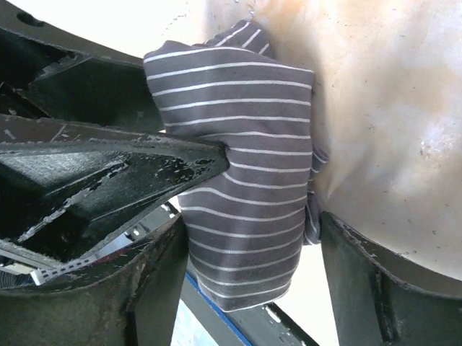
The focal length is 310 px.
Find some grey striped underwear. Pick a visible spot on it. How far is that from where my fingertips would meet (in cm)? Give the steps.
Where the fingertips would meet: at (256, 218), depth: about 14.9 cm
Grey striped underwear: at (232, 96), depth: about 11.3 cm
Forward = object depth - fingertip depth = 11.3 - 14.9 = -3.6 cm
Right of the fingertips: about -0.8 cm
Down from the fingertips: about -4.9 cm
Distance = sqrt(forward^2 + right^2 + down^2) = sqrt((-3.6)^2 + (-0.8)^2 + (-4.9)^2) = 6.1 cm
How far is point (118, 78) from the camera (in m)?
0.129
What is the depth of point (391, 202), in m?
0.123
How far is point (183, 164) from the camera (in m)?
0.114
